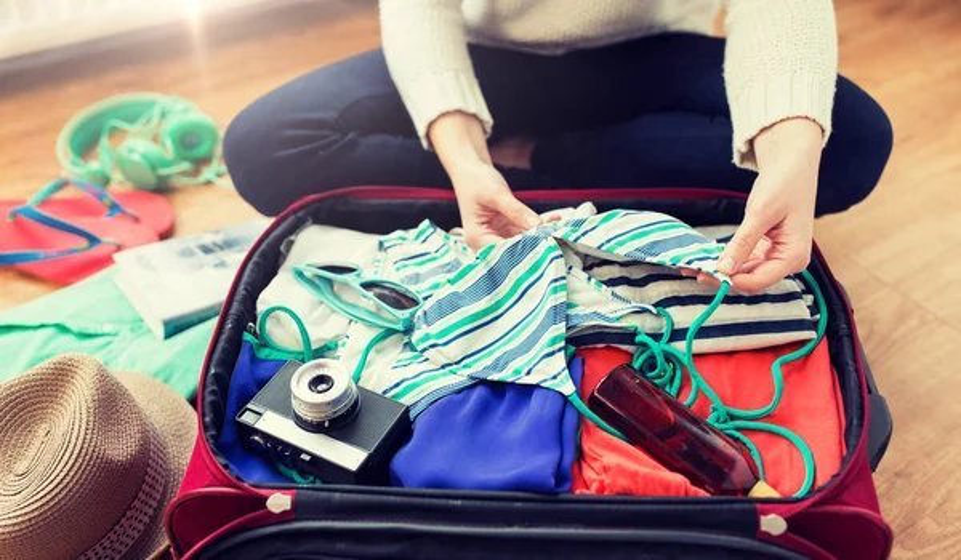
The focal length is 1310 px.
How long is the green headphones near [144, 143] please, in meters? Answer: About 0.174 m.
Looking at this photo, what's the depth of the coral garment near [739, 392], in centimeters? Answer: About 93.0 cm.
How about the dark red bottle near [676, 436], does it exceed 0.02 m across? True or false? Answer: True.
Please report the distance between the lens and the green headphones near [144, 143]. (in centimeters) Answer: About 137.5 cm.
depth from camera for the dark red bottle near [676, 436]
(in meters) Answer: About 0.874 m.
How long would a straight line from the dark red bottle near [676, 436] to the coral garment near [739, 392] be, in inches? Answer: About 3.2 in.
